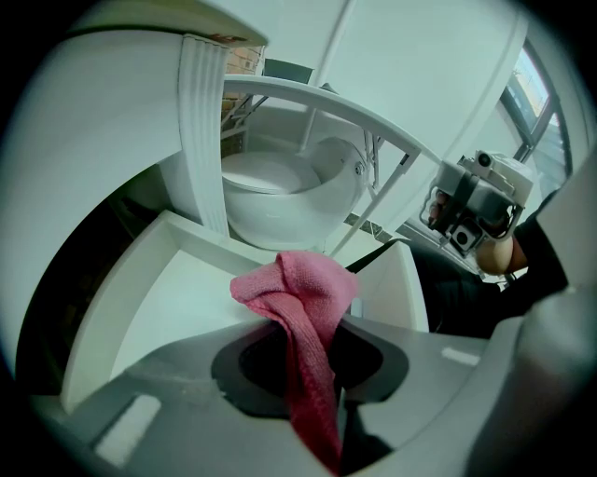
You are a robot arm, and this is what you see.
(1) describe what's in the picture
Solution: A gripper holds a pinkish-red cloth over an open white drawer, with a toilet behind it and a person's hand holding another device on the right.
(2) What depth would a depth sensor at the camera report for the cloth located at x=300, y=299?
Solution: 8.6 centimetres
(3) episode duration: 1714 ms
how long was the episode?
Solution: 1714 ms
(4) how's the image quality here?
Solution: It's a fisheye view with dark corners, a bit soft and with a slight green tint.
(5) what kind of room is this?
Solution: It looks like a bathroom, with a white toilet in the background.
